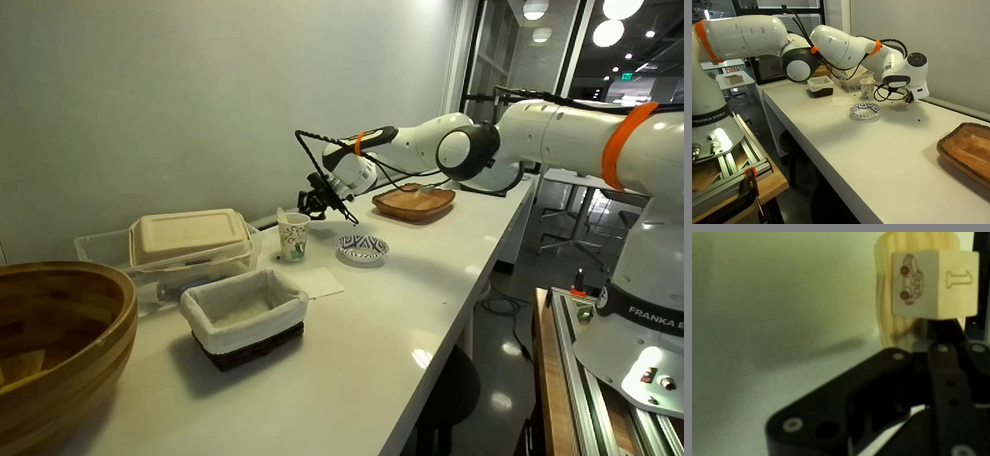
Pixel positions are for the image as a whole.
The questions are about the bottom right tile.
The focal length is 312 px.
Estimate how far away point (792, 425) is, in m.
0.085
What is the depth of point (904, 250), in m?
0.166
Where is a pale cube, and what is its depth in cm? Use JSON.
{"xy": [924, 284], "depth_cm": 14.5}
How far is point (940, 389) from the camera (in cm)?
9.3
